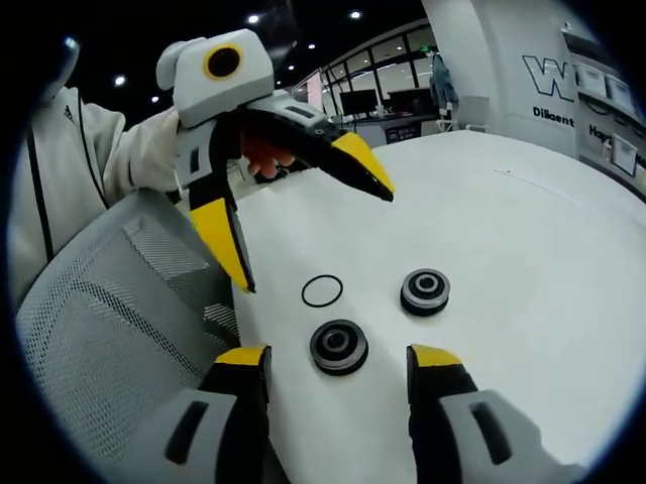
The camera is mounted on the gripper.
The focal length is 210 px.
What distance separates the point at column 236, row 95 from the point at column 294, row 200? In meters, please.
They're about 0.34 m apart.

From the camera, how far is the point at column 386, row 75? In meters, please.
3.10 m from the camera.

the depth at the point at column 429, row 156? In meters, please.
It's 0.51 m away.

